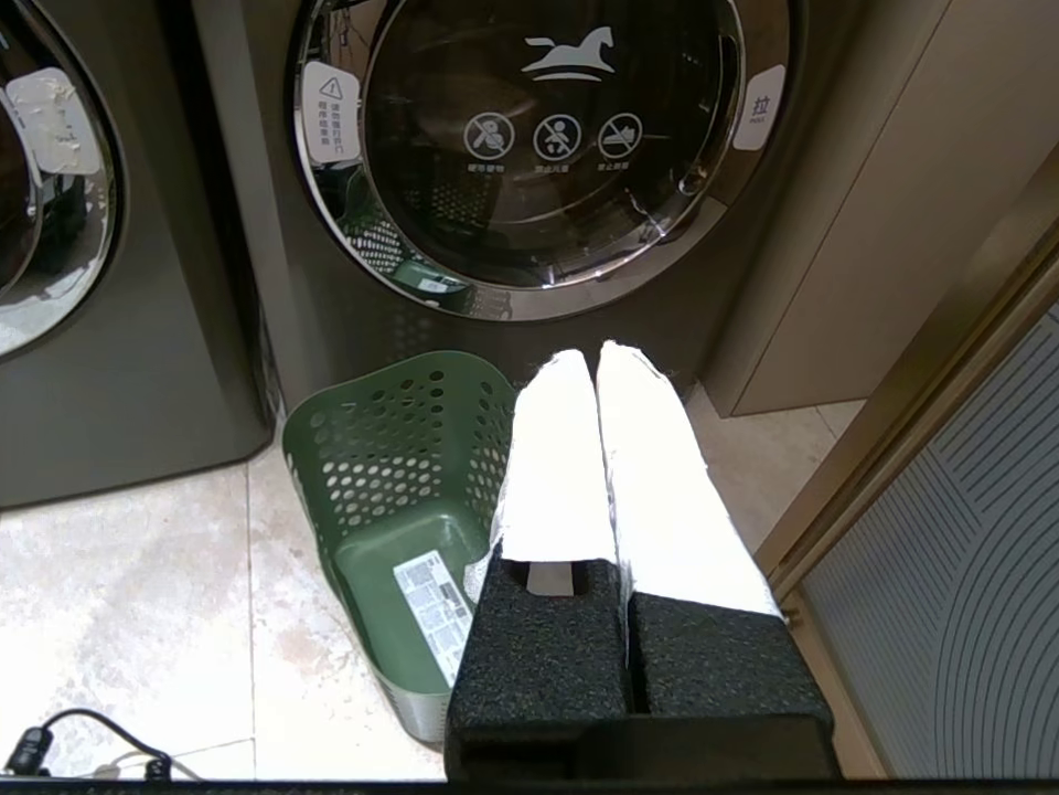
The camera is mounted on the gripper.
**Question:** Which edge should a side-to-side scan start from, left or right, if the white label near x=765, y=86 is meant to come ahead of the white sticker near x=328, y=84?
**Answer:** right

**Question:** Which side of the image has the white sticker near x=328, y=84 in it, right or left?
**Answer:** left

